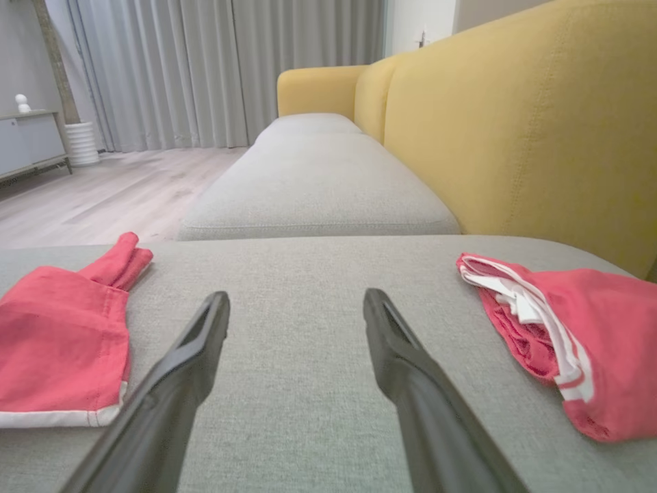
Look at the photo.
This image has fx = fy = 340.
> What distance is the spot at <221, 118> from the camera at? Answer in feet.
The depth is 11.6 feet.
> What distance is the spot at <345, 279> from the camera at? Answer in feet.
The depth is 1.1 feet.
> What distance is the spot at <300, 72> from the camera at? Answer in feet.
The depth is 8.8 feet.
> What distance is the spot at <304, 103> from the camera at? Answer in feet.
The depth is 8.9 feet.
